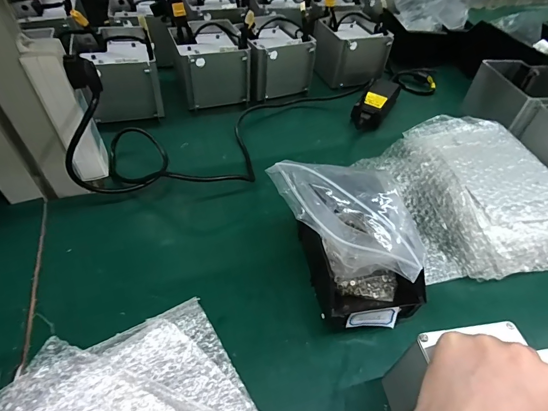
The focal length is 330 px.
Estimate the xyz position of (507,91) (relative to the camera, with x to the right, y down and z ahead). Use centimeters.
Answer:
(41.8, -20.4, 59.3)

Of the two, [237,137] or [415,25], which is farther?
[415,25]

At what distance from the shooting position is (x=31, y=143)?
39.7cm

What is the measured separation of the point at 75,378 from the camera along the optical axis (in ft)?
0.98

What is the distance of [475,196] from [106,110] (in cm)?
58.7

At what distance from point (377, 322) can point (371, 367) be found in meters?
0.04

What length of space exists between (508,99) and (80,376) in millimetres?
742

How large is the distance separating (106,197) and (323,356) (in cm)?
35.9

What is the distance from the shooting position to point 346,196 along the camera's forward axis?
0.952 feet

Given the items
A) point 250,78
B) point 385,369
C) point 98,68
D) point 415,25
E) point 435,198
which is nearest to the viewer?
point 385,369

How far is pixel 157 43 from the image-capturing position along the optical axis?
2.267 feet

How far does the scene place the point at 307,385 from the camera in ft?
1.08

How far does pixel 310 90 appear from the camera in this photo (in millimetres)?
722

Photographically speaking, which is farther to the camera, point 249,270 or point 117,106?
point 117,106

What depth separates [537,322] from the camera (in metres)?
0.39

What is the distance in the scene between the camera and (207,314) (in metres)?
0.37

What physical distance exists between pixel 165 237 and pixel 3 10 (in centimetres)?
28.5

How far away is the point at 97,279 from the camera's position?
15.27 inches

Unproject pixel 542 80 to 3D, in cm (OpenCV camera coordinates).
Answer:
(54.2, -25.3, 66.8)

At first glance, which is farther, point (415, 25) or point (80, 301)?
point (415, 25)

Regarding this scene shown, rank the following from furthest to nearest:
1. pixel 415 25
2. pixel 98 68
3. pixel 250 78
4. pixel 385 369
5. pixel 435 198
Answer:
pixel 415 25
pixel 250 78
pixel 98 68
pixel 435 198
pixel 385 369

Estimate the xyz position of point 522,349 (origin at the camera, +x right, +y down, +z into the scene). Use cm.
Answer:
(15.6, 9.0, 21.0)

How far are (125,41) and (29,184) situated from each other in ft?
1.10
